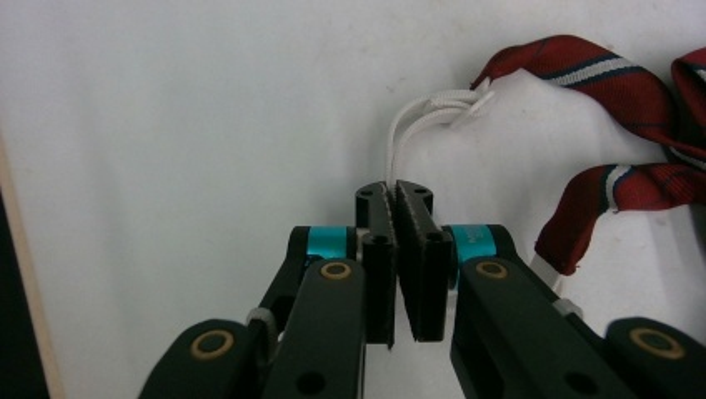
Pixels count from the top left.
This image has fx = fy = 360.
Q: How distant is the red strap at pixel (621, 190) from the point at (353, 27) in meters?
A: Somewhere around 0.094m.
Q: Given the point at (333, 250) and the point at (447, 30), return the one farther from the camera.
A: The farther one is the point at (447, 30).
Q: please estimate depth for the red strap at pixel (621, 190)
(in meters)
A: 0.101m, roughly.
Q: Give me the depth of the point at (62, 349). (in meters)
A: The camera is 0.112m from the point at (62, 349).
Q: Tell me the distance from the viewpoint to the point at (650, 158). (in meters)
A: Depth: 0.113m.
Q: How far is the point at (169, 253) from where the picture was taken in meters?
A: Looks like 0.113m.
